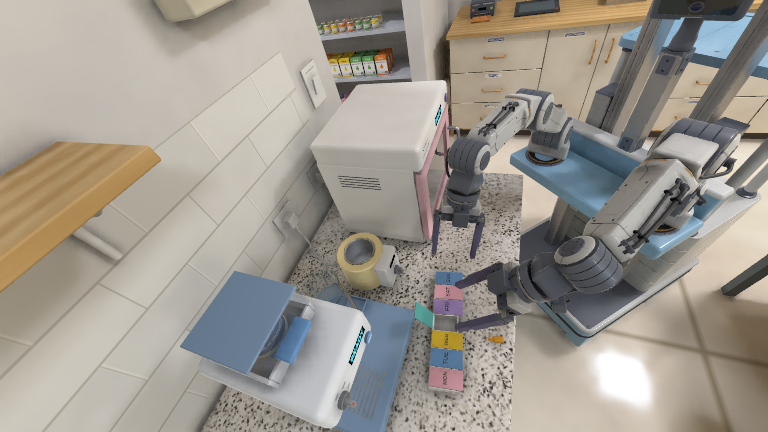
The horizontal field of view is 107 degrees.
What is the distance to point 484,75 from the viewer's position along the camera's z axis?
2153mm

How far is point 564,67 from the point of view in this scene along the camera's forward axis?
76.81 inches

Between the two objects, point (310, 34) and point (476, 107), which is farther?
point (476, 107)

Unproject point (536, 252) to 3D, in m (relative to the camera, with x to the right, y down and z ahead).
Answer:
(0.794, 0.190, 1.491)

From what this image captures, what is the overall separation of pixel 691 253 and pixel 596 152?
621 mm

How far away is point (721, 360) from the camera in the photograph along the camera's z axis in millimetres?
1230

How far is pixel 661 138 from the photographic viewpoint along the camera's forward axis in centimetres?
47.9

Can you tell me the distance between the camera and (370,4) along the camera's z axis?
103.12 inches

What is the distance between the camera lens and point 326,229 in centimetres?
98.6

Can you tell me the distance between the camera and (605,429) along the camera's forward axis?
1.161 m

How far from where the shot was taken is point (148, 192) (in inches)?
19.95

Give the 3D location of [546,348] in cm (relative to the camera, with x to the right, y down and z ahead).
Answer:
(78.9, 64.3, 139.0)

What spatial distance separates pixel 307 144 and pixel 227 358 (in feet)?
2.230

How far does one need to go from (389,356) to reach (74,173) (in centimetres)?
61.0

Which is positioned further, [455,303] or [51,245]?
[455,303]

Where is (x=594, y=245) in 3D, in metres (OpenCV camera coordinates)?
(0.288, 0.040, 0.391)

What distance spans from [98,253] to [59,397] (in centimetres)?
21.7

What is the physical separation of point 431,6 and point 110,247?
228.7cm

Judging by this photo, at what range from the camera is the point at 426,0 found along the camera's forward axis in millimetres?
1872

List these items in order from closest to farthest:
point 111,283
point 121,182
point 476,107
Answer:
point 121,182 → point 111,283 → point 476,107

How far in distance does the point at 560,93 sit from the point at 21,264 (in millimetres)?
2602

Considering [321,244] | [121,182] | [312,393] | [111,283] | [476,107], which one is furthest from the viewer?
[476,107]
